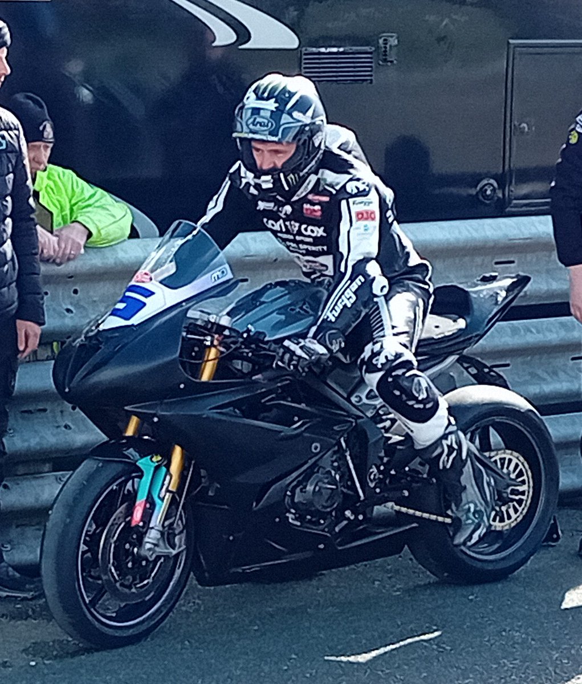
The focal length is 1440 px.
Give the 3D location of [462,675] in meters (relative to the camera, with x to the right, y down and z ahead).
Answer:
(0.54, 1.06, 4.59)

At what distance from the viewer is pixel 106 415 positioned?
473cm

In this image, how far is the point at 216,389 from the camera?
15.2 ft

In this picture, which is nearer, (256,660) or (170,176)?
(256,660)

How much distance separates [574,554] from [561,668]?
1.13 meters

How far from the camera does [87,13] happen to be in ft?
17.5

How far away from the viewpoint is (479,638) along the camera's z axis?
4.88 m

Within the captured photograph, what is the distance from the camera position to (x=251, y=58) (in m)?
5.63

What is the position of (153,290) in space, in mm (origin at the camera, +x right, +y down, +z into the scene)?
(-447, -167, 4680)

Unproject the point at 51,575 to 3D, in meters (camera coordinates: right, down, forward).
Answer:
(-0.75, 0.73, 4.50)

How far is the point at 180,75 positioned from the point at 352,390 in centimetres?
144

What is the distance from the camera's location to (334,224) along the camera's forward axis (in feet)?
16.0

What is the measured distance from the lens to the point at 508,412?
17.8 ft

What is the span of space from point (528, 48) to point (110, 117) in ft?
6.11

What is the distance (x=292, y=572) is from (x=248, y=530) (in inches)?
12.1

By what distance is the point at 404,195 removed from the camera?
6.06 metres

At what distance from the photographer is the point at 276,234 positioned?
510cm

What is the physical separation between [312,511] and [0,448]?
3.82 feet

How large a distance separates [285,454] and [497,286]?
124 centimetres

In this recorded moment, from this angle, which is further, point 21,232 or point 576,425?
point 576,425
